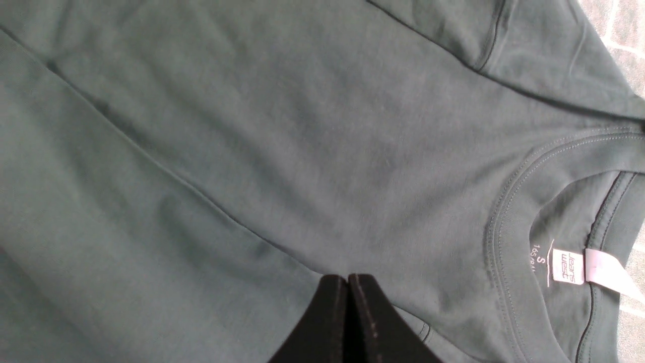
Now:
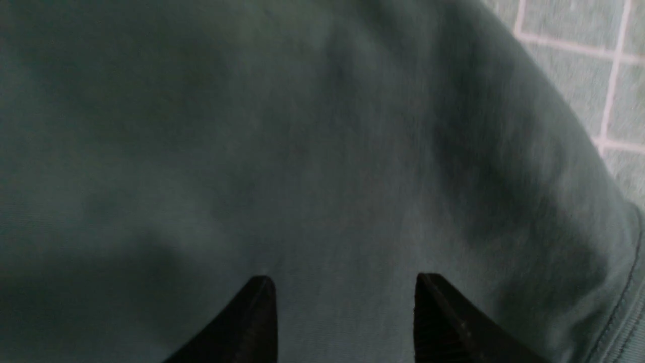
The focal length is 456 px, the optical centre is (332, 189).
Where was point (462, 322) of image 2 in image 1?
on the gripper
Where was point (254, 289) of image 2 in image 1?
on the gripper
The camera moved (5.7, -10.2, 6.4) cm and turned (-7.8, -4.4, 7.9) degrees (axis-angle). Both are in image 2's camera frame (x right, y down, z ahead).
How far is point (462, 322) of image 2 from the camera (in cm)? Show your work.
Match in image 1: it moves with the camera, so can't triangulate
Depth by eye ≈ 8.8 cm
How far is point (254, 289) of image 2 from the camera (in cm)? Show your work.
Match in image 1: it moves with the camera, so can't triangulate
Depth by eye ≈ 10.5 cm
